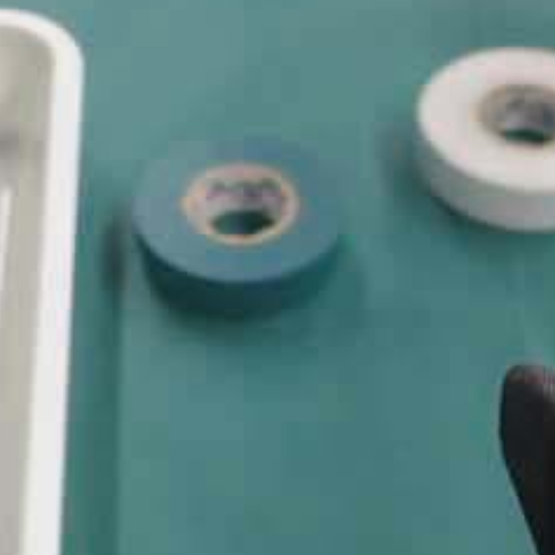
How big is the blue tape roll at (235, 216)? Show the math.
Real size: about 6.7 cm
Edge pixels: (136, 228), (340, 228)
Size in the image = 340 - 136 = 204 px
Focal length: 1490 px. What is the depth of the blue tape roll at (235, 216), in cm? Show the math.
Depth = focal length * real size / size in the image = 1490 * 6.7 / 204 = 48.9 cm
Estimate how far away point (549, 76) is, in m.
0.537
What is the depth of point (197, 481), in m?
0.442
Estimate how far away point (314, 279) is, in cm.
48.3
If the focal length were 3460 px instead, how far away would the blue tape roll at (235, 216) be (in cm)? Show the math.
Depth = focal length * real size / size in the image = 3460 * 6.7 / 204 = 113.6 cm
